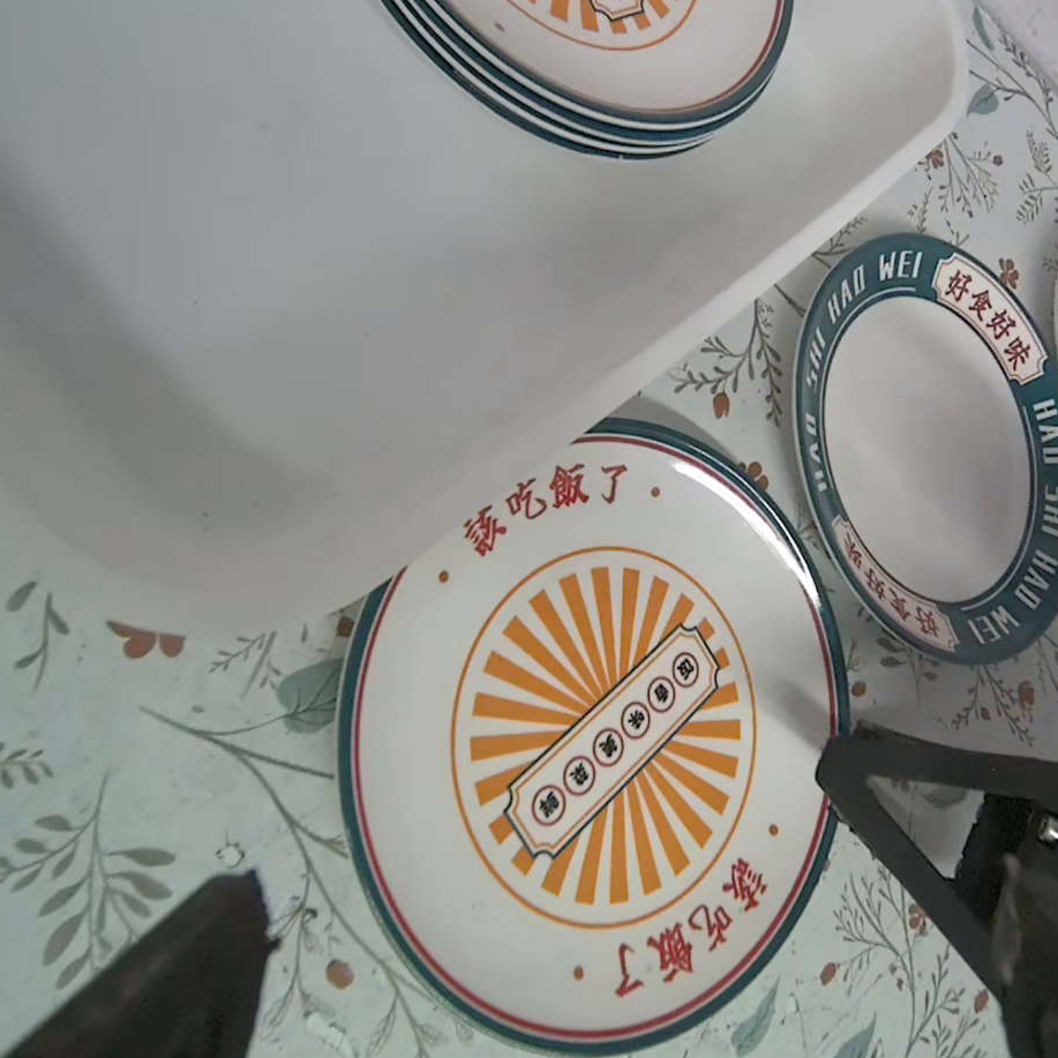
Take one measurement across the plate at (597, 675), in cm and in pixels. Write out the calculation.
Physical span ≈ 17.6 cm
Opposite edges: (382, 921), (822, 591)
Span in pixels = √((822 − 382)² + (921 − 591)²) = 550 px
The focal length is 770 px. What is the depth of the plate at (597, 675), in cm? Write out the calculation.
Distance from the camera = focal length × physical span / span in pixels = 770 × 17.6 / 550 = 24.6 cm
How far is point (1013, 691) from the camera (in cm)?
35.5
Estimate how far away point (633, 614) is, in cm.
26.5
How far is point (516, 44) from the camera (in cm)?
25.0
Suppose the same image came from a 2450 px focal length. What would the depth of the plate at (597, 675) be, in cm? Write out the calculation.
Distance from the camera = focal length × physical span / span in pixels = 2450 × 17.6 / 550 = 78.4 cm
